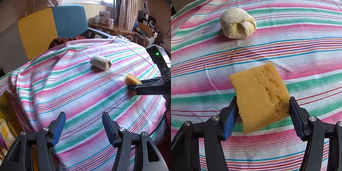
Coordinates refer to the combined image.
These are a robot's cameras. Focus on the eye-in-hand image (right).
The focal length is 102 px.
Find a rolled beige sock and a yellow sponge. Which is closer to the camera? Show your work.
Rolled beige sock: pixel (237, 23), depth ≈ 14.6 cm
Yellow sponge: pixel (262, 96), depth ≈ 10.2 cm
Comparison: 10.2 < 14.6
Closer: yellow sponge
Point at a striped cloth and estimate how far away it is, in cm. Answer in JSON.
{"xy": [322, 48], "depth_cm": 16.2}
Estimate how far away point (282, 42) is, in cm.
17.0
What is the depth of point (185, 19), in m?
0.228
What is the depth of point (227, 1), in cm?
23.7
